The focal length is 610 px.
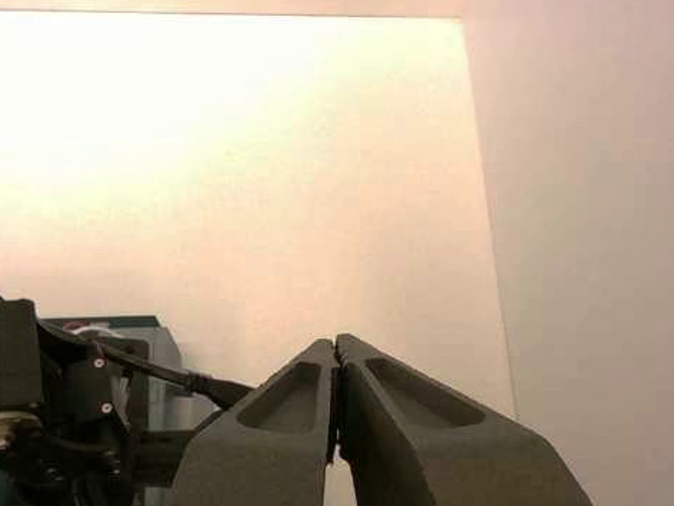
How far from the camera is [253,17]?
77.7 centimetres

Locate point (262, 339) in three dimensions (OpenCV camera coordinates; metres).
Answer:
(-0.073, 0.083, 0.582)

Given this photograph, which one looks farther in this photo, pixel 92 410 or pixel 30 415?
pixel 92 410

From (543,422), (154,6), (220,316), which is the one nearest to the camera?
(543,422)

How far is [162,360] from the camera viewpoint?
478 millimetres

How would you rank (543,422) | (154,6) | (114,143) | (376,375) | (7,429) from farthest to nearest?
1. (154,6)
2. (114,143)
3. (543,422)
4. (7,429)
5. (376,375)

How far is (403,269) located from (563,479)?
0.552 m

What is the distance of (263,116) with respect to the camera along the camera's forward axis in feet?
2.313

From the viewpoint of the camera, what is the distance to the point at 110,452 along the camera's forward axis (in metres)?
0.271

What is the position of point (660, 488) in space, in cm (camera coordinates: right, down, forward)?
(18.3, 13.4, 35.5)

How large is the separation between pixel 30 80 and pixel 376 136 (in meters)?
0.421

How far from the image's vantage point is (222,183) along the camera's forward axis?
660 mm

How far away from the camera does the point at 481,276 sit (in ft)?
2.069

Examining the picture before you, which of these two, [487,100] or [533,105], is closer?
[533,105]

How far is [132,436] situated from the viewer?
11.47 inches

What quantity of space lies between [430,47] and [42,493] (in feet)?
2.175

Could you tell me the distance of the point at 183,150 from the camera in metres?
0.677

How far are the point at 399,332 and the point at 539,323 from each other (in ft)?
0.433

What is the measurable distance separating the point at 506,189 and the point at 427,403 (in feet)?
1.785

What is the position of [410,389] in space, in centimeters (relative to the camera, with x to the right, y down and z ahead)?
(1.3, 2.4, 10.6)

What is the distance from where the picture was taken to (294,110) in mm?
712

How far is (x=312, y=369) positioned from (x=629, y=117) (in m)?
0.359

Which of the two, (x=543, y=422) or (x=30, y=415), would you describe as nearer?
(x=30, y=415)
